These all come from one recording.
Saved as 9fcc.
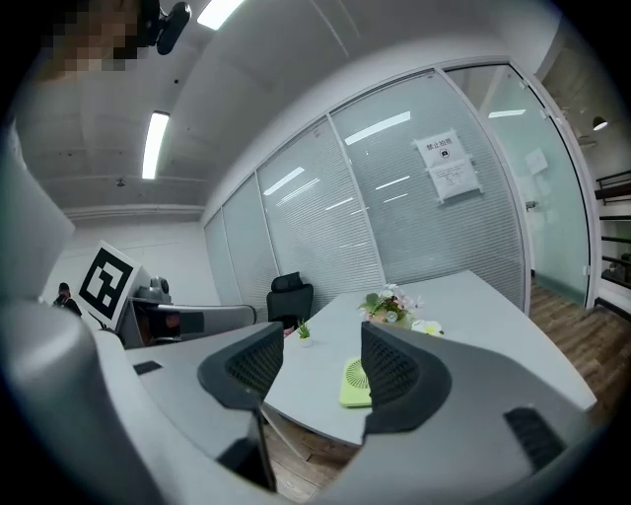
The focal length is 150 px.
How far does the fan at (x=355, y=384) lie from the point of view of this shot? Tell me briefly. The depth is 0.29 meters.
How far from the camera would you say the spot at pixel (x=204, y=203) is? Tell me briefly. It's roughly 2.79 meters from the lens.
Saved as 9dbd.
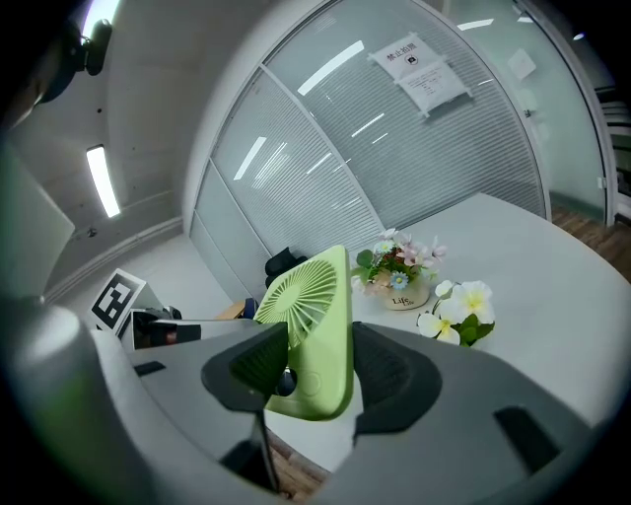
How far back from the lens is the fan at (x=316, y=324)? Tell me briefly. Roughly 0.11 meters.
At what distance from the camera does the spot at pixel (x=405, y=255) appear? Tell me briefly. It's roughly 0.27 meters from the lens.
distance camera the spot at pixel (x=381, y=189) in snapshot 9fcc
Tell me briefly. It's roughly 1.02 meters from the lens.
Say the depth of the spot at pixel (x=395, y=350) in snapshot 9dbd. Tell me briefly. 0.06 meters.
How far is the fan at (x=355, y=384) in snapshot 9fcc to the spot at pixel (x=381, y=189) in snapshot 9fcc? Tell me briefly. Somewhere around 1.15 meters.
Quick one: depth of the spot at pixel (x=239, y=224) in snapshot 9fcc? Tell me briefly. That's 2.06 meters.
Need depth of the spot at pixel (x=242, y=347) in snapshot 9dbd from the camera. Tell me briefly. It's about 0.07 meters away.
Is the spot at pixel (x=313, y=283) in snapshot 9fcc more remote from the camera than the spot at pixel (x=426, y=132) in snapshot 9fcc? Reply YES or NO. YES
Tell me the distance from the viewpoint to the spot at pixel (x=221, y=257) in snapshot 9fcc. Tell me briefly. The camera is 2.54 meters from the spot at pixel (x=221, y=257) in snapshot 9fcc.
